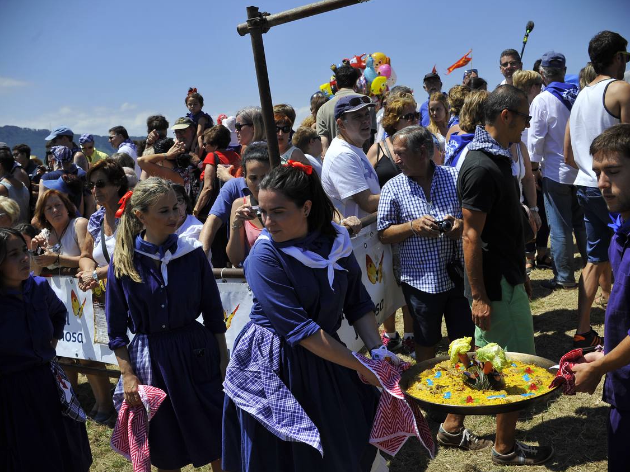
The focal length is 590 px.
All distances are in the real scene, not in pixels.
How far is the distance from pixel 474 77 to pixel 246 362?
293 inches

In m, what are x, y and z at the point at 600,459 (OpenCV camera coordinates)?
(1.85, 1.46, 3.83)

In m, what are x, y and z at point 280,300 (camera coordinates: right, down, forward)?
(-0.15, 0.29, 2.63)

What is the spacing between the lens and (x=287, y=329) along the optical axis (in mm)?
2625

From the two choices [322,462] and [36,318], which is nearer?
[322,462]

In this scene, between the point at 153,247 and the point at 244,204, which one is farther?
the point at 244,204

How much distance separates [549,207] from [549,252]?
1.83 m

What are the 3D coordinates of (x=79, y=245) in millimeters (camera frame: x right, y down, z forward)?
(-2135, 89, 5288)

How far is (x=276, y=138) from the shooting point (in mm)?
3537

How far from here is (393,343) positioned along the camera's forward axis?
5.91 metres

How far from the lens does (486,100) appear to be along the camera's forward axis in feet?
12.4

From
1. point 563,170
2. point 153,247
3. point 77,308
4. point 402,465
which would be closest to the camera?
point 153,247

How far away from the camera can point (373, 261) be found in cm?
494

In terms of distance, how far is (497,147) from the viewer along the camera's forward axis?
3.66 meters

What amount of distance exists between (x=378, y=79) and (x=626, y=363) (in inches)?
418

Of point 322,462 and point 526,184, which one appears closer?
point 322,462

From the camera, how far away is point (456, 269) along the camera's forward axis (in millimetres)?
4227

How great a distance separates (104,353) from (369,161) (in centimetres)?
292

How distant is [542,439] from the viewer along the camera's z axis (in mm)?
4127

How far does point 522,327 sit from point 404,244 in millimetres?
1040

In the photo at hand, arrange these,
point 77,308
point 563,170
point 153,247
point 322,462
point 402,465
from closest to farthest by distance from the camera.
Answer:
point 322,462 → point 153,247 → point 402,465 → point 77,308 → point 563,170

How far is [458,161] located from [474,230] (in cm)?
123

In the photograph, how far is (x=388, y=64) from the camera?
13.7 metres
